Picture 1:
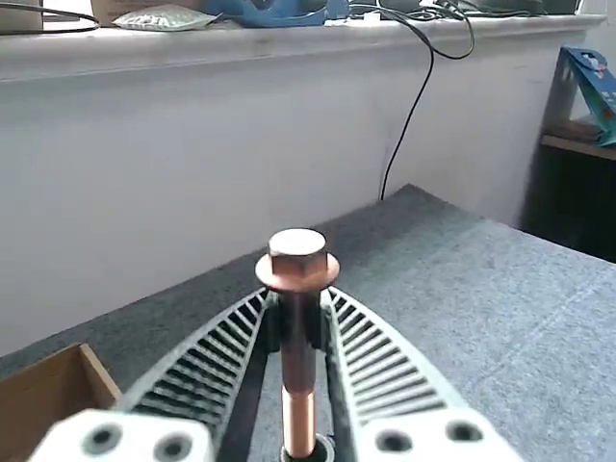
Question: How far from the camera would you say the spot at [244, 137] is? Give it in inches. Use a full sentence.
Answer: Along the camera's viewing axis, the spot at [244, 137] is 19.5 inches out.

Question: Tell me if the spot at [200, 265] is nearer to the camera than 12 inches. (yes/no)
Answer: no

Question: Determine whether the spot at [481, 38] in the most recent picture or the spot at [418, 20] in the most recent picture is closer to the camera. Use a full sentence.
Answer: Of the spot at [481, 38] in the most recent picture and the spot at [418, 20] in the most recent picture, the one in front from the camera's view is the spot at [418, 20] in the most recent picture.

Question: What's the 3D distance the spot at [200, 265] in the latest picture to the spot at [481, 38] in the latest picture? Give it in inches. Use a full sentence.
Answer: Measured point to point, the spot at [200, 265] in the latest picture and the spot at [481, 38] in the latest picture are 23.2 inches apart.

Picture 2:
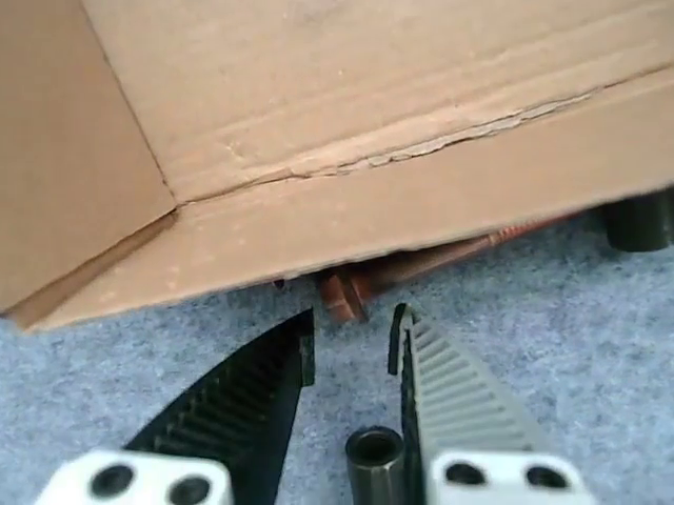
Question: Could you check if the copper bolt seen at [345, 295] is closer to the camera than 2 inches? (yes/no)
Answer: no

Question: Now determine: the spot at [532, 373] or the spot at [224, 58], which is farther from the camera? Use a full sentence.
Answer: Of the spot at [532, 373] and the spot at [224, 58], the one sitting further away is the spot at [532, 373].

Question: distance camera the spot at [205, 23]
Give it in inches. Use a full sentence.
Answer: The spot at [205, 23] lies at roughly 3.8 inches from the camera.

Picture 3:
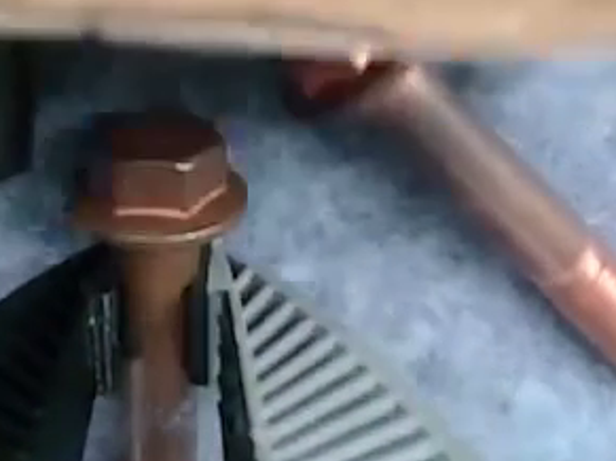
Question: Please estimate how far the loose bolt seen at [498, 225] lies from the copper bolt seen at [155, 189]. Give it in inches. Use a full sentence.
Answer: The vector from the loose bolt seen at [498, 225] to the copper bolt seen at [155, 189] has a length of 1.5 inches.

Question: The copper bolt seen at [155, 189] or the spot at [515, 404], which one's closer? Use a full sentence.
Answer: In the depth comparison of the spot at [515, 404] and the copper bolt seen at [155, 189], the closer one is the copper bolt seen at [155, 189].

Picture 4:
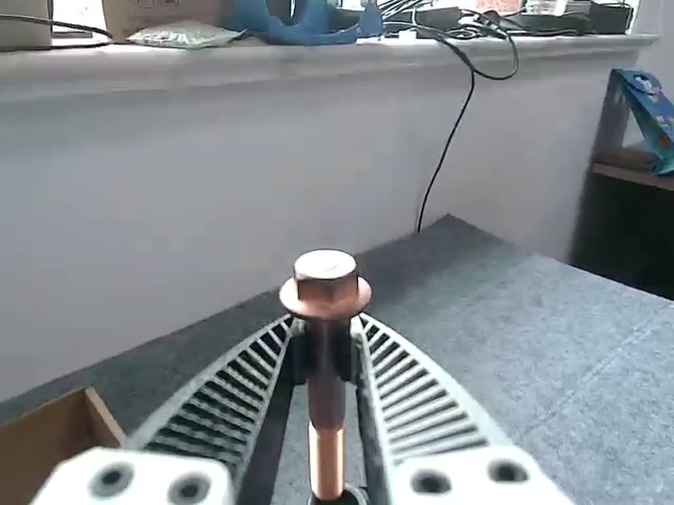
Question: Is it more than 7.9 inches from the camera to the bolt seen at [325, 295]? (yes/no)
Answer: no

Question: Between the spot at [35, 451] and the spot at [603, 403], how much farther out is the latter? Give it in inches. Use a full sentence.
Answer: Relative to the spot at [35, 451], the spot at [603, 403] is further back by 3.9 inches.

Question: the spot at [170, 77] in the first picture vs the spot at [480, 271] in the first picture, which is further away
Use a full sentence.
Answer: Between the spot at [170, 77] in the first picture and the spot at [480, 271] in the first picture, the more distant from the lens is the spot at [480, 271] in the first picture.

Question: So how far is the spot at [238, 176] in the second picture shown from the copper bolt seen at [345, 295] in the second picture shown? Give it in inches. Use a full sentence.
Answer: The 3D distance between the spot at [238, 176] in the second picture shown and the copper bolt seen at [345, 295] in the second picture shown comes to 1.5 inches.

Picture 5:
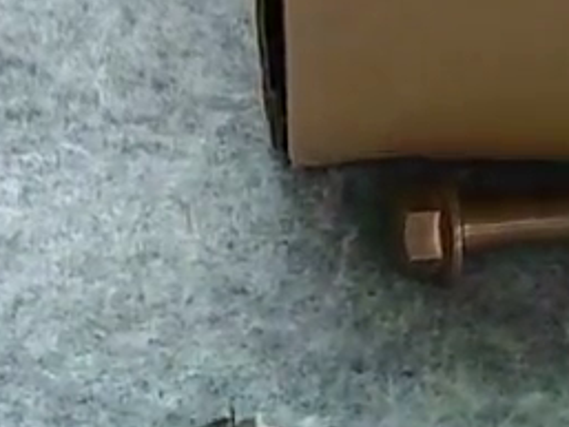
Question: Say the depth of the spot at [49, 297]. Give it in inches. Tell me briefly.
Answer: The depth at the spot at [49, 297] is 6.0 inches.

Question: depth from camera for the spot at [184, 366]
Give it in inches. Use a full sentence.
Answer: As far as I can tell, the spot at [184, 366] is 5.9 inches from the camera.

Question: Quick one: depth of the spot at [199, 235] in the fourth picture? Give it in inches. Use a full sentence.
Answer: The camera sees the spot at [199, 235] in the fourth picture at a depth of 18.8 inches.

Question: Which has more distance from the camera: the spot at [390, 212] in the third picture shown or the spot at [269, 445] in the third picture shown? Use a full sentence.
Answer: Of the pair the spot at [269, 445] in the third picture shown and the spot at [390, 212] in the third picture shown, the one farther out is the spot at [390, 212] in the third picture shown.

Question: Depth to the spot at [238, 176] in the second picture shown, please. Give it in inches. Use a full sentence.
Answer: Relative to the camera, the spot at [238, 176] in the second picture shown sits at a depth of 4.3 inches.

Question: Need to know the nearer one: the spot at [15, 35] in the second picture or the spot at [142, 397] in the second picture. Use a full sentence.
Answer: Measured from the camera, the closer of the spot at [15, 35] in the second picture and the spot at [142, 397] in the second picture is the spot at [15, 35] in the second picture.

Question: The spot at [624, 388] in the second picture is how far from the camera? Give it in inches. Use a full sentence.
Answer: The z-distance from the camera to the spot at [624, 388] in the second picture is 5.3 inches.

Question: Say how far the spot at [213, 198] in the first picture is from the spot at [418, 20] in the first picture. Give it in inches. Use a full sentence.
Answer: The vector from the spot at [213, 198] in the first picture to the spot at [418, 20] in the first picture has a length of 15.1 inches.

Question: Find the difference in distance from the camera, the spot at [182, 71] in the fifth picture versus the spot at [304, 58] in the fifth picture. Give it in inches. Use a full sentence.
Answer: The depth of the spot at [182, 71] in the fifth picture exceeds that of the spot at [304, 58] in the fifth picture by 1.5 inches.

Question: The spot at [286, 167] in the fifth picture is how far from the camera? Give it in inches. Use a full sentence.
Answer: The distance between the lens and the spot at [286, 167] in the fifth picture is 6.4 inches.

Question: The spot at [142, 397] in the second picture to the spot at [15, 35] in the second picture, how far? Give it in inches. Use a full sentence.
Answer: The spot at [142, 397] in the second picture and the spot at [15, 35] in the second picture sit about 3.7 inches from each other.

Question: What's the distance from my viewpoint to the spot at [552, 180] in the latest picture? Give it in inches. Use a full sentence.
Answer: The spot at [552, 180] in the latest picture is at a depth of 6.1 inches.

